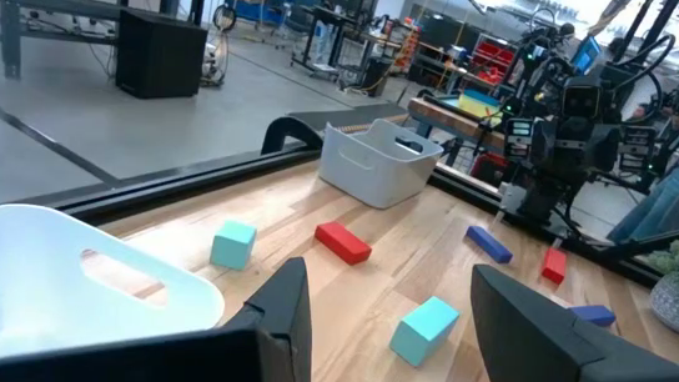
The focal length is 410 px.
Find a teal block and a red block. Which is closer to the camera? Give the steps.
Teal block: pixel (232, 241), depth ≈ 34.3 cm
Red block: pixel (332, 235), depth ≈ 43.7 cm
Comparison: 34.3 < 43.7
Answer: teal block
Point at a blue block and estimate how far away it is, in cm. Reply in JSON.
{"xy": [424, 328], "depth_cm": 32.5}
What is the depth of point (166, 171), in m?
2.20
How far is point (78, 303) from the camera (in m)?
0.24
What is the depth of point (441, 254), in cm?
52.1
